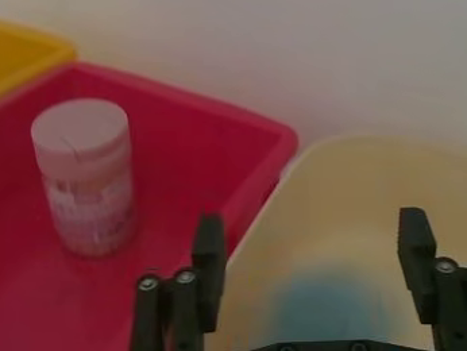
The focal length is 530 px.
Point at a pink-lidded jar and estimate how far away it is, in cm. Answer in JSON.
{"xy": [80, 135], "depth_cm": 27.4}
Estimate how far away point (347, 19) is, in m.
0.343
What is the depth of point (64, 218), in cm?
29.0
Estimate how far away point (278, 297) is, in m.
0.291
